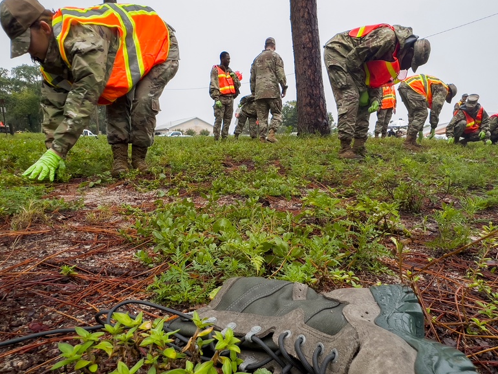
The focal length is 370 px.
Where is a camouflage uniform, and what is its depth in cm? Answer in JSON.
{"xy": [90, 87], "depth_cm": 172.9}
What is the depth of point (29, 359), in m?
0.803
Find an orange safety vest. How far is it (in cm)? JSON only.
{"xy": [131, 41], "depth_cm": 186.7}
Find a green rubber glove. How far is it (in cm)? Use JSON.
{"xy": [46, 167], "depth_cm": 177.2}
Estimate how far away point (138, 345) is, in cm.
78.6
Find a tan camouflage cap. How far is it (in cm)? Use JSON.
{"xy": [19, 21], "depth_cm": 159.6}
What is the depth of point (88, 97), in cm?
175.0
